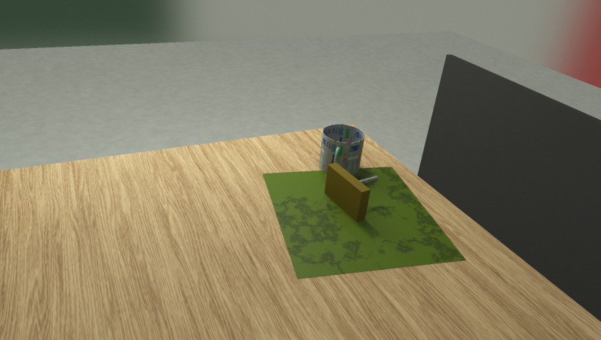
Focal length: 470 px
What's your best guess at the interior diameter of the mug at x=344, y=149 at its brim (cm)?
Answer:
9.7
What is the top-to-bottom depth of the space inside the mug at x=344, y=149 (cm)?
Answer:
8.3
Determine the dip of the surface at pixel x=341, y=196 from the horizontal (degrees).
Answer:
90
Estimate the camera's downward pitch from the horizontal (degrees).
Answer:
30
